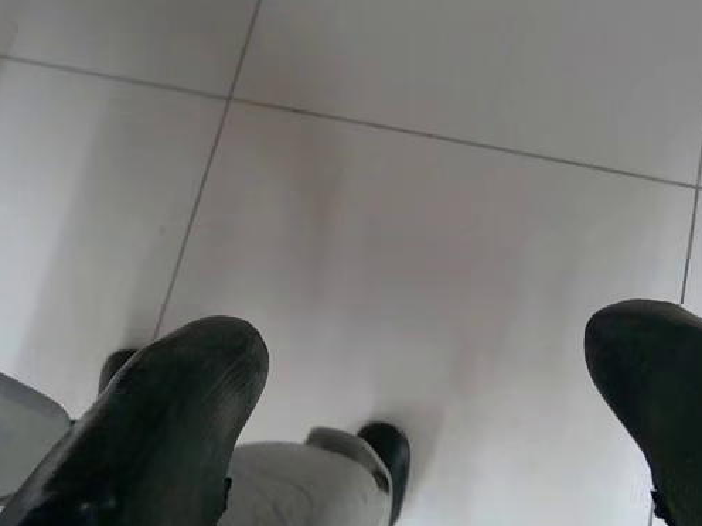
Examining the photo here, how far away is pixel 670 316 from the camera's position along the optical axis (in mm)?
83

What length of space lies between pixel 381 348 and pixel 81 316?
1.097ft

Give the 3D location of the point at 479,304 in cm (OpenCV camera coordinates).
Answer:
(13.8, 4.5, 61.1)

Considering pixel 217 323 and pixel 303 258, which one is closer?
pixel 217 323

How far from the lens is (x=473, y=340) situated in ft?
1.99

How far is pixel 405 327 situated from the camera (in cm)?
61.3

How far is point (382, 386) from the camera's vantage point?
1.974 feet

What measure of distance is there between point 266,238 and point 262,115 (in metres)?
0.15

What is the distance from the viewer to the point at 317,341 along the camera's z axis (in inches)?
24.23

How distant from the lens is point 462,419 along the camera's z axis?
1.937 ft

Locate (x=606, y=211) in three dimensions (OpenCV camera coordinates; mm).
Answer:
(283, -57, 621)

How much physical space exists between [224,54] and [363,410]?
466 millimetres

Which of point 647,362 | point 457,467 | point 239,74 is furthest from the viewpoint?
point 239,74

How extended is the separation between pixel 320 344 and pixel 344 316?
1.56 inches

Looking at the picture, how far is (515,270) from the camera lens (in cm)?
61.4

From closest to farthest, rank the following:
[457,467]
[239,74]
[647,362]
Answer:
[647,362]
[457,467]
[239,74]

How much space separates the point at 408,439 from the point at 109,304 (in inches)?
14.17

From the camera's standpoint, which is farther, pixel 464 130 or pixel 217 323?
pixel 464 130

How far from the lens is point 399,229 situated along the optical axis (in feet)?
2.08

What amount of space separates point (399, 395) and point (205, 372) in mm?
539

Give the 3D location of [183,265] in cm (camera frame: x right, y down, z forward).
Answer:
(-18.8, 0.3, 65.1)

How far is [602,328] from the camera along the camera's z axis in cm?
9.3
